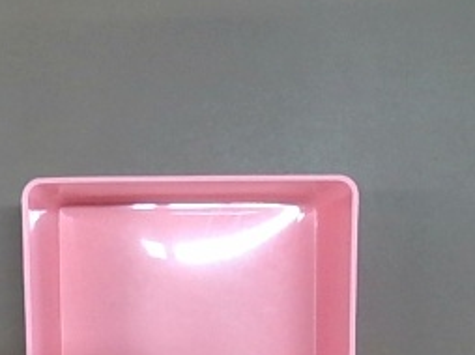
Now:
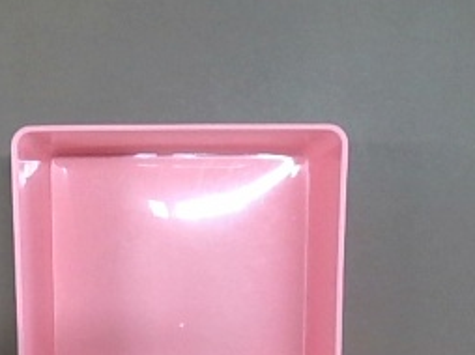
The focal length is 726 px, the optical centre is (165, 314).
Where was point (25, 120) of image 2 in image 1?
[34, 171]
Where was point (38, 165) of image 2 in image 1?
[47, 215]
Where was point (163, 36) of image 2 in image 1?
[171, 87]
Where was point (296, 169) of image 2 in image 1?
[302, 215]
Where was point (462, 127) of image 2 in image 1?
[468, 175]
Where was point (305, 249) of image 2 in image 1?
[314, 296]
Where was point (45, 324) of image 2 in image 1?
out of view
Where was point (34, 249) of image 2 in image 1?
[43, 299]
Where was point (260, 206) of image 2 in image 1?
[269, 254]
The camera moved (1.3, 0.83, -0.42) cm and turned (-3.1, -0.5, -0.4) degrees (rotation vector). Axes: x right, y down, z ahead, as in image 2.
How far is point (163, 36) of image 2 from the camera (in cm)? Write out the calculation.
In image 1: (171, 87)
Lens distortion: small
Corrected for the turn = (171, 87) rotated by (3.1, 0.5, 0.4) degrees = (179, 43)
Shift in x = 179 - 163 = 16 px
Pixels from centre = 179 - 165 = 14 px
Depth = (focal length * move right - pixels from centre * move ahead) / shift = (726 * 1.3 - 14 * (-0.42)) / 16 = (943.8 - (-5.88)) / 16 = 949.68 / 16 = 59.4 cm
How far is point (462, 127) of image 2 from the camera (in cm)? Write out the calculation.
In image 1: (468, 175)
Lens distortion: small
Corrected for the turn = (468, 175) rotated by (3.1, 0.5, 0.4) degrees = (480, 135)
Shift in x = 480 - 462 = 18 px
Pixels from centre = 480 - 165 = 315 px
Depth = (focal length * move right - pixels from centre * move ahead) / shift = (726 * 1.3 - 315 * (-0.42)) / 18 = (943.8 - (-132.3)) / 18 = 1076.1 / 18 = 59.8 cm
